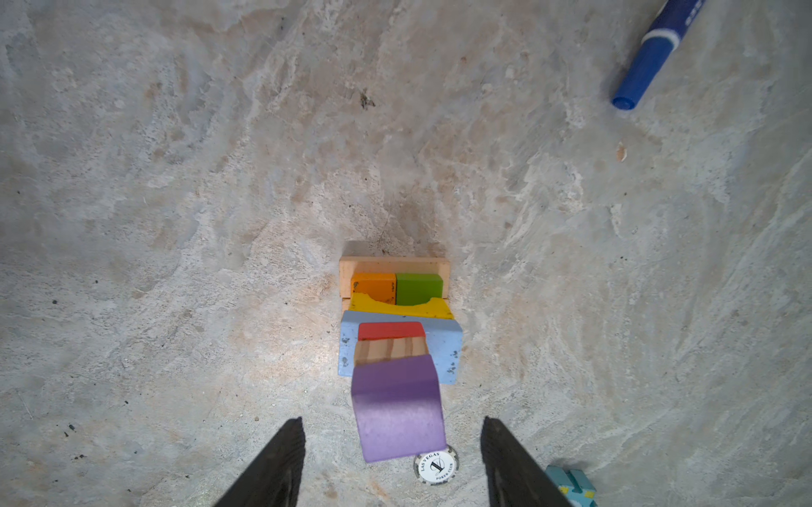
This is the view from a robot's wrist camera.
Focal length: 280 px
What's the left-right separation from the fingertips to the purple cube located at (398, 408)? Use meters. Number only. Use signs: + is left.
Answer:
-0.004
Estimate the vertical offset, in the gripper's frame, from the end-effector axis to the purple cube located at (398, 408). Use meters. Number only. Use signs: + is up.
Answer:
0.006
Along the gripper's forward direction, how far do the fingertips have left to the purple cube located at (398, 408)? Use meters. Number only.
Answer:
0.005
